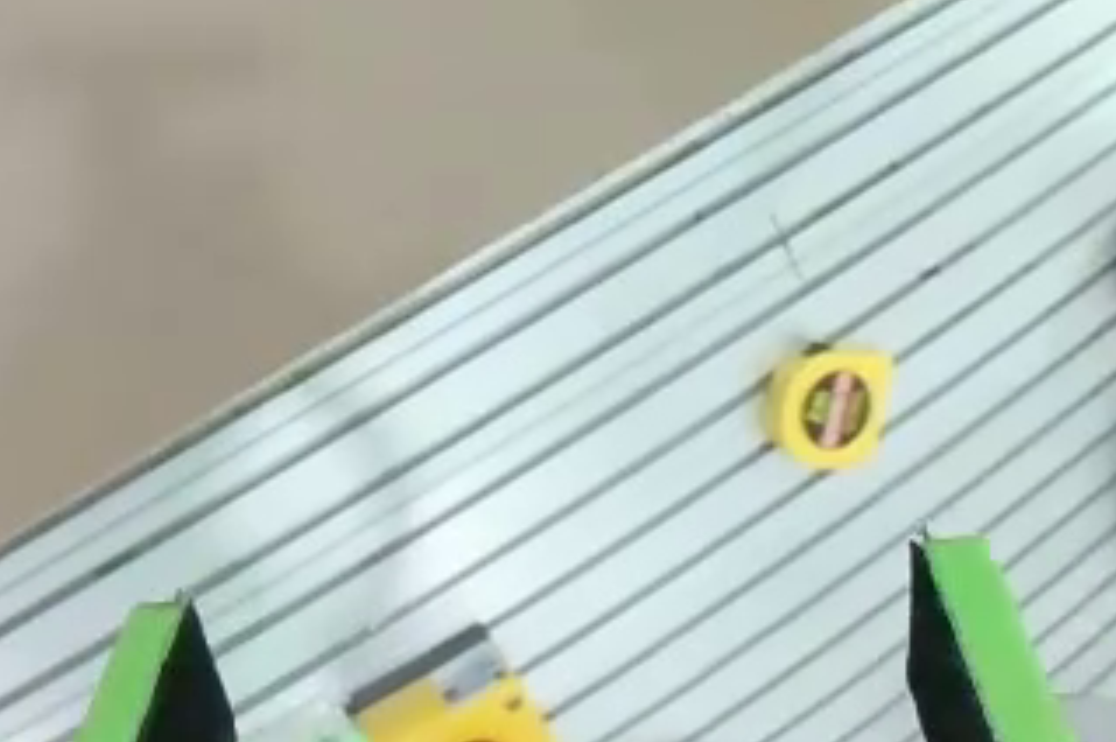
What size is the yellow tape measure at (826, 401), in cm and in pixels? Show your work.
True size ≈ 6.3 cm
Edge pixels: (817, 471), (835, 343)
Apparent size = √((835 − 817)² + (471 − 343)²) = 129 px
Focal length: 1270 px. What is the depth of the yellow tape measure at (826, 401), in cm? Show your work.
Depth = focal length × true size / apparent size = 1270 × 6.3 / 129 = 62.0 cm
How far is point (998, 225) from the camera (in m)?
0.64
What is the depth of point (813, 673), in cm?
64.7
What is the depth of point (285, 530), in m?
0.55
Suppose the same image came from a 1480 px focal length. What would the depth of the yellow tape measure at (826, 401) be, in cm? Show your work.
Depth = focal length × true size / apparent size = 1480 × 6.3 / 129 = 72.3 cm
